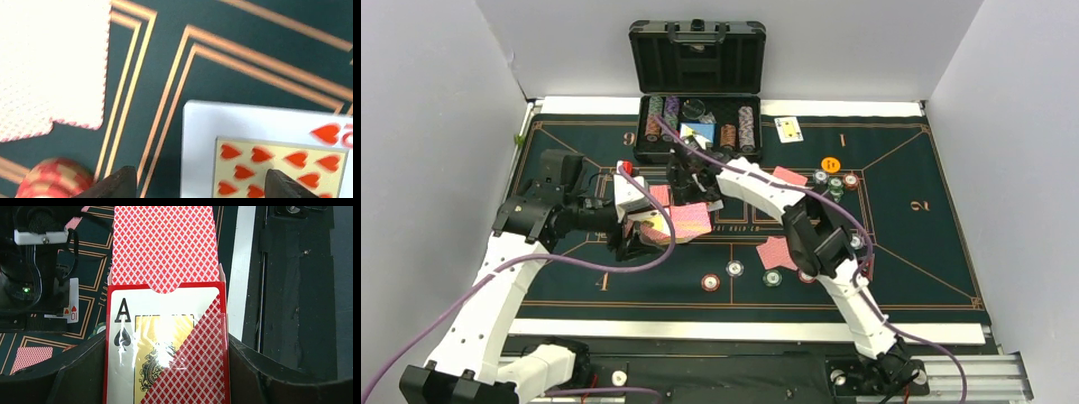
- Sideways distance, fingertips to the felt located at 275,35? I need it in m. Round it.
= right by 0.03
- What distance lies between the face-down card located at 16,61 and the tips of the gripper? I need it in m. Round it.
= 0.10
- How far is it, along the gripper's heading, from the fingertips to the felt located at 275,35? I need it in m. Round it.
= 0.03
